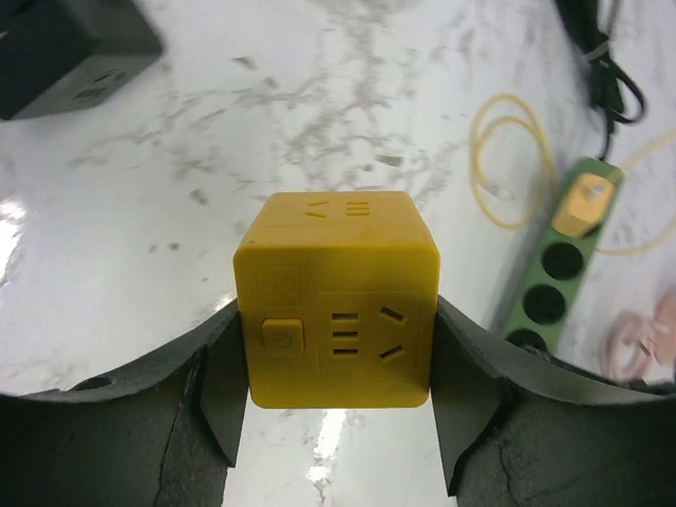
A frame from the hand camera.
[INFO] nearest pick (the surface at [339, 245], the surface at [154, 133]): The surface at [339, 245]
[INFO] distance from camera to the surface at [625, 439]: 4.8 centimeters
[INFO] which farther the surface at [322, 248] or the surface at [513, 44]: The surface at [513, 44]
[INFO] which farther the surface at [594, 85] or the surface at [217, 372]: The surface at [594, 85]
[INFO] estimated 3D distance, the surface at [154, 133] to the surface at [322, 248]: 17.5 centimeters
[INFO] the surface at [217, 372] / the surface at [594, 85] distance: 50.3 centimeters
